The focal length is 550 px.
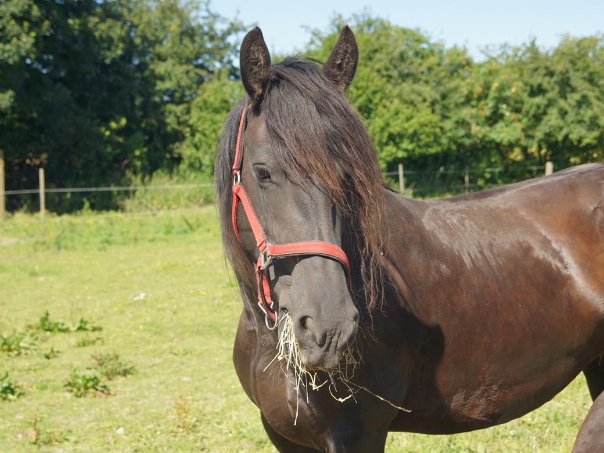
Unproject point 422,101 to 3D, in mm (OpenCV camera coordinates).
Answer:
(4359, -4530, 20119)

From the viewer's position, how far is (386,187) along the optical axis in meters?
2.58

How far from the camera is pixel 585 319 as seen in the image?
2707 mm

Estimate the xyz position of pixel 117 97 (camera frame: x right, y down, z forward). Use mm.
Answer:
(-6995, -4863, 20866)

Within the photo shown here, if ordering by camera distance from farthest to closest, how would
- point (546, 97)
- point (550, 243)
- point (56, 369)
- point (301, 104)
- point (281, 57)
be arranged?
point (546, 97) → point (56, 369) → point (550, 243) → point (281, 57) → point (301, 104)

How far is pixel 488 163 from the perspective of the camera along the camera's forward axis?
68.5ft

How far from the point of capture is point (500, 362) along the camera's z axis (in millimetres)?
2551

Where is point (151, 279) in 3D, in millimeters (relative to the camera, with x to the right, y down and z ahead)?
(-2572, 900, 9460)

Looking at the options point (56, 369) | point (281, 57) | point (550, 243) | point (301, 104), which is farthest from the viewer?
point (56, 369)

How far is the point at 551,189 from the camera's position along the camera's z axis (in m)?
3.00

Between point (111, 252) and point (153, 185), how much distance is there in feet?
20.5

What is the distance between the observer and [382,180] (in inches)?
81.5

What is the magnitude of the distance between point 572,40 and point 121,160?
17.0 meters

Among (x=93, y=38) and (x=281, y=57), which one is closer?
(x=281, y=57)

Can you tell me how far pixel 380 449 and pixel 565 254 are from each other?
135cm

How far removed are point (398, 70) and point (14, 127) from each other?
1348 centimetres

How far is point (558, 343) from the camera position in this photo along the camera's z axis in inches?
105

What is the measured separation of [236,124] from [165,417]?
9.92 feet

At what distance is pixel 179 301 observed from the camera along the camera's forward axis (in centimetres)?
804

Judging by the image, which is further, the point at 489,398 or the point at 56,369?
the point at 56,369

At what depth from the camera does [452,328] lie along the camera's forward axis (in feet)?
8.03

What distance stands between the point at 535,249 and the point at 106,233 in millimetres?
12259

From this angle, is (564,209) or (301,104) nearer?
(301,104)
